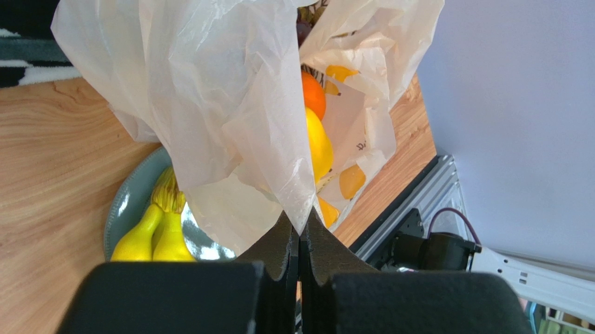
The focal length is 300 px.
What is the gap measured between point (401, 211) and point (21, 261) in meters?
0.570

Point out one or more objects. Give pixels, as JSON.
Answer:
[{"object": "plastic bag", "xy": [210, 105]}]

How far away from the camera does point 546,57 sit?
1.715ft

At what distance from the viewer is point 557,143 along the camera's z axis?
58.1cm

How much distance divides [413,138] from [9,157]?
0.621 metres

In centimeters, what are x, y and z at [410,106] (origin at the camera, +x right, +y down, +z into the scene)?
(22.7, -13.2, 62.9)

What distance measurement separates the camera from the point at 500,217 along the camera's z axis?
75.0cm

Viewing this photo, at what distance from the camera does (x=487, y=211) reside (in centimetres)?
76.8

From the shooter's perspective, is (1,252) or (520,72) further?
(520,72)

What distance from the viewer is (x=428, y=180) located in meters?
0.692

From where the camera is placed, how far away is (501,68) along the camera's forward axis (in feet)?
1.899

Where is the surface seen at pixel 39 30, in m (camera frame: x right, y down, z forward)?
(-0.208, -0.111, 0.237)

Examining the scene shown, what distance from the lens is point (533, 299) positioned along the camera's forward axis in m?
0.418

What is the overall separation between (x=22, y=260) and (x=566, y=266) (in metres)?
0.966

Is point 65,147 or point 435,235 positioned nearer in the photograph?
point 65,147

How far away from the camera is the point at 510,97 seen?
0.595m

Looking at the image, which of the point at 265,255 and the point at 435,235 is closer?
the point at 265,255

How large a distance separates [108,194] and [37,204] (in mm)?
52
